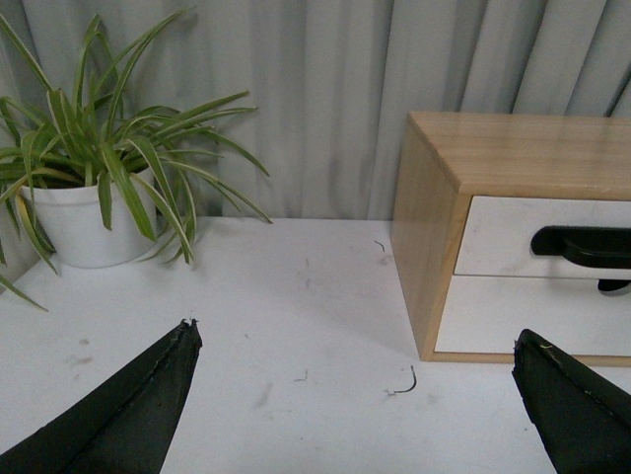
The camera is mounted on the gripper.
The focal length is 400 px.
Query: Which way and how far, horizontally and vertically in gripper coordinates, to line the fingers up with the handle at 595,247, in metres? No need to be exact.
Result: right by 0.23 metres / down by 0.10 metres
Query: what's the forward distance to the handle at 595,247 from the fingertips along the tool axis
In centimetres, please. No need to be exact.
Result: 21 centimetres
